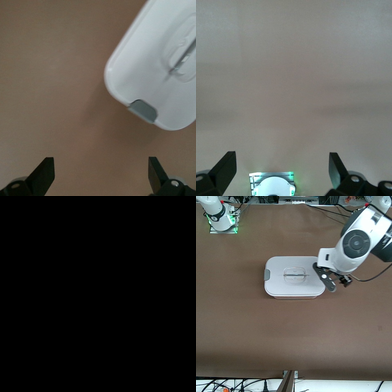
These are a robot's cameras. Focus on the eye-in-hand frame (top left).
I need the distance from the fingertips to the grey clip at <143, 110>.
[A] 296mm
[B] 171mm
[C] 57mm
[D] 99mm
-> B
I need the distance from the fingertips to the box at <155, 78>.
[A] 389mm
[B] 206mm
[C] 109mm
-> B
